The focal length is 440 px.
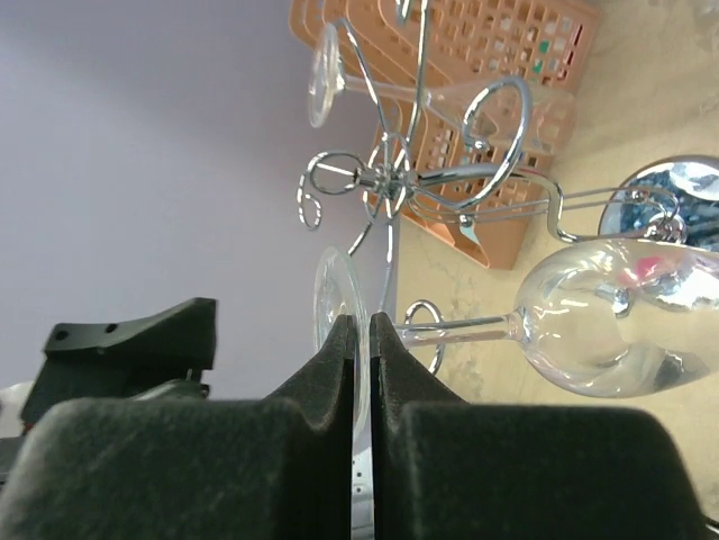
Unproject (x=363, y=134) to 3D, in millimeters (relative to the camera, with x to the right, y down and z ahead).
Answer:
(-7, -279, 872)

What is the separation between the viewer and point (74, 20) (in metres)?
0.661

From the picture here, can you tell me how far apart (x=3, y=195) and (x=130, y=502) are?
2.649 feet

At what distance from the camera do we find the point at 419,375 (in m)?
0.093

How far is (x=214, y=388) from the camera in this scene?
77.4 cm

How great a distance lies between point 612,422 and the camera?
1.33 inches

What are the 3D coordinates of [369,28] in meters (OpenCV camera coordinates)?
(0.002, -0.270, 0.478)

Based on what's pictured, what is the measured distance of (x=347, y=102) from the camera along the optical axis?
2.808ft

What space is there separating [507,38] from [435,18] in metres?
0.090

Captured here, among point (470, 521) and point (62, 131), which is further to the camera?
point (62, 131)

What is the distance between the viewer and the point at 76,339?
26.9 cm

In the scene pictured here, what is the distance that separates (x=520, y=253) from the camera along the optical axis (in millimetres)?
588

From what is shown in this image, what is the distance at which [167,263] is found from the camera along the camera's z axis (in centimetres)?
73.5

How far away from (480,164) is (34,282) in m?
0.700

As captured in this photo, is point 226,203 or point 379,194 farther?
point 226,203

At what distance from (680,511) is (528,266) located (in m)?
0.580

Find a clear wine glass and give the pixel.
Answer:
(607,318)

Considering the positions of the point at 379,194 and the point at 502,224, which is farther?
the point at 502,224
